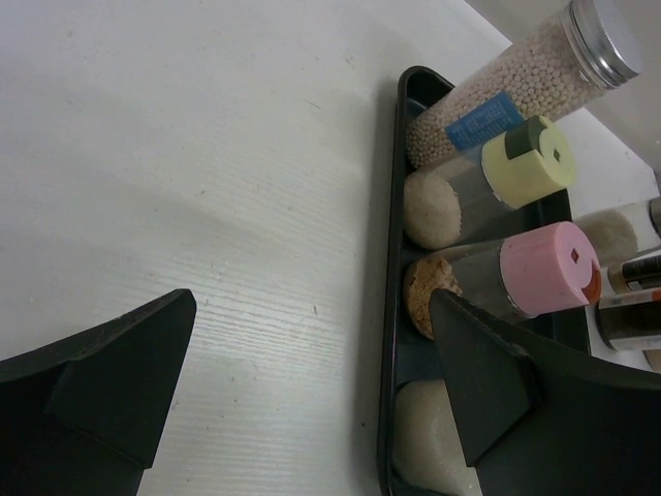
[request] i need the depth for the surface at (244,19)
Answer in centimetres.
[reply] 27.6 cm
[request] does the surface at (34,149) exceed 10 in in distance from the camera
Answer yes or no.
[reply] no
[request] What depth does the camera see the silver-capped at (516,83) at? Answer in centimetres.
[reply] 25.2 cm
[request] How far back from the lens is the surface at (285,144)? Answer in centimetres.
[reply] 26.7 cm
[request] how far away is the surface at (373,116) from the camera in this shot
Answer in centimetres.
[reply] 32.4 cm
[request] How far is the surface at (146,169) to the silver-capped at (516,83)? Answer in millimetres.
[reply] 229 mm
